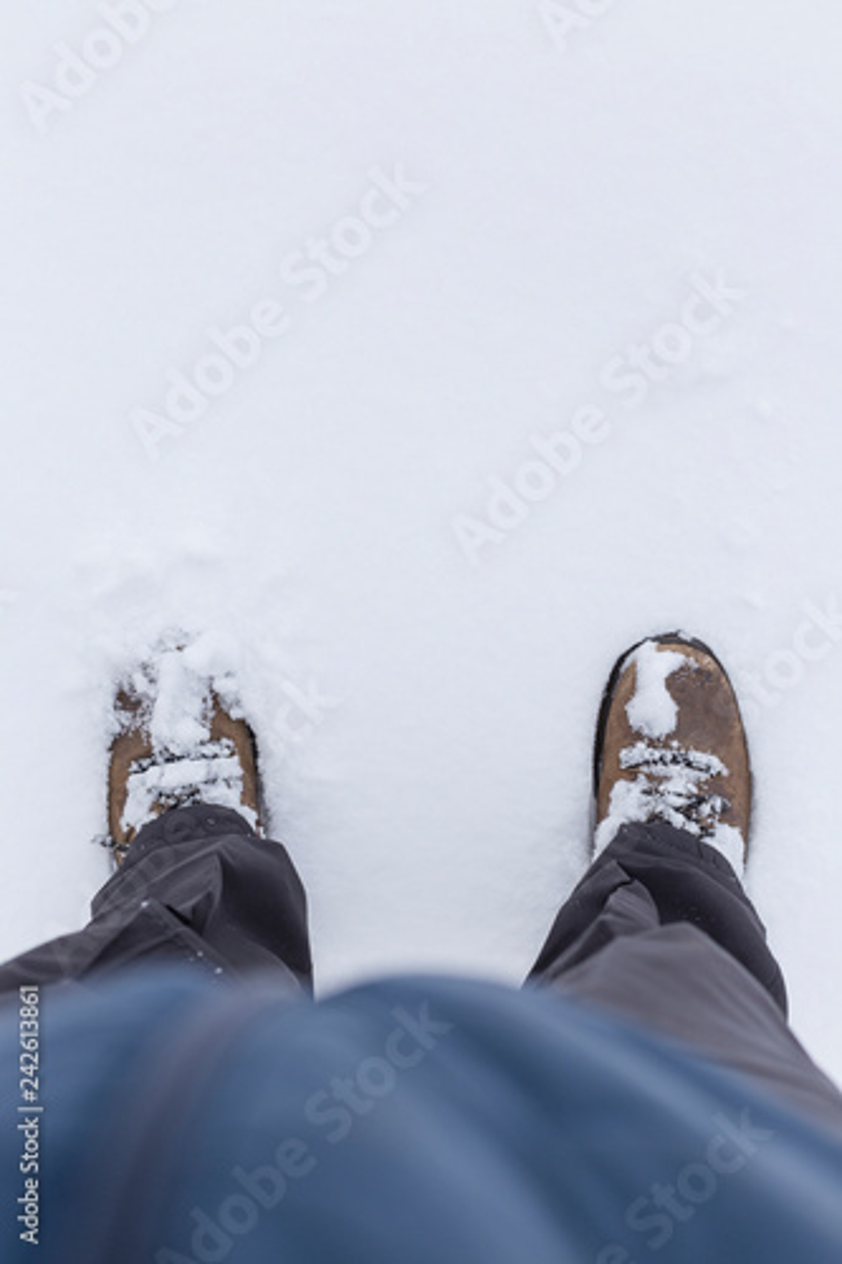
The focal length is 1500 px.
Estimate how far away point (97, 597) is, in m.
1.029
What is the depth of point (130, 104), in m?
1.074
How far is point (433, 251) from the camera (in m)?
1.066
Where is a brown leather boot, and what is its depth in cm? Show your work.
Pixel: (673, 747)
Endpoints: (651, 640), (737, 870)
Span in pixels = √((737 - 651)² + (870 - 640)²) = 246 px
True span ≈ 17.0 cm
Distance from the camera = focal length · true span / span in pixels = 1500 · 17.0 / 246 = 103.7 cm
